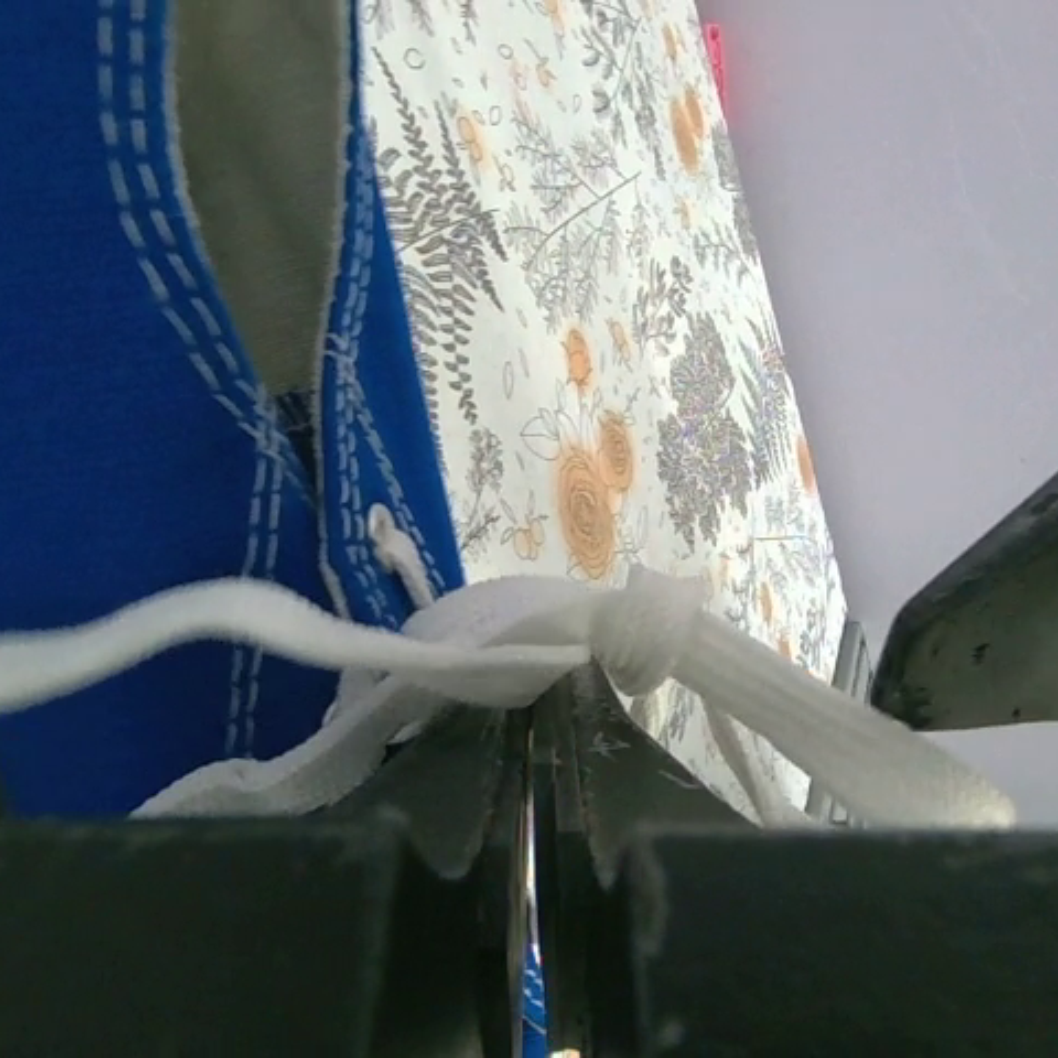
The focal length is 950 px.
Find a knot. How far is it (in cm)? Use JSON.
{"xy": [646, 616], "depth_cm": 11.5}
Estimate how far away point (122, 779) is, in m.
0.101
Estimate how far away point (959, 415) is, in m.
0.647
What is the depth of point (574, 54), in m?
0.376
